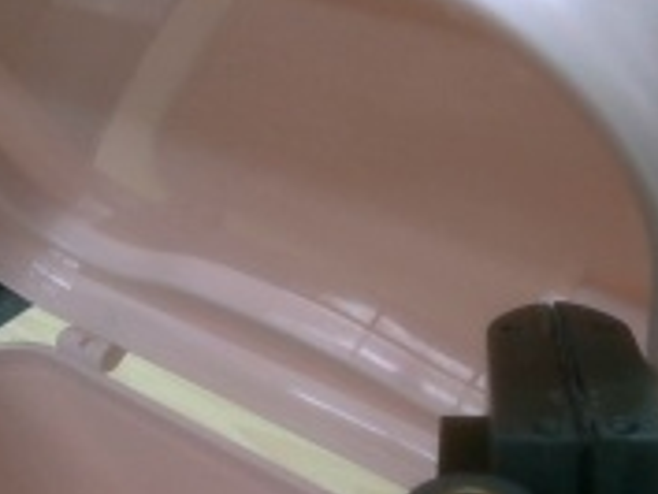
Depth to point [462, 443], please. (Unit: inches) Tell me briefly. The estimated depth of point [462, 443] from the camera is 3.3 in.
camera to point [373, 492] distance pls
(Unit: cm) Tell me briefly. Point [373, 492] lies at roughly 35.3 cm from the camera.
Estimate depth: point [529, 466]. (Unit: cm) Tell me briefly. Looking through the camera, point [529, 466] is about 7.4 cm away.
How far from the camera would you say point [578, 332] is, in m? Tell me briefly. The estimated depth of point [578, 332] from the camera is 0.099 m.
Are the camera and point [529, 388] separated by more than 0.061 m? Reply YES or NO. YES.
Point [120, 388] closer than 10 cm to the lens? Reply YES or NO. NO.
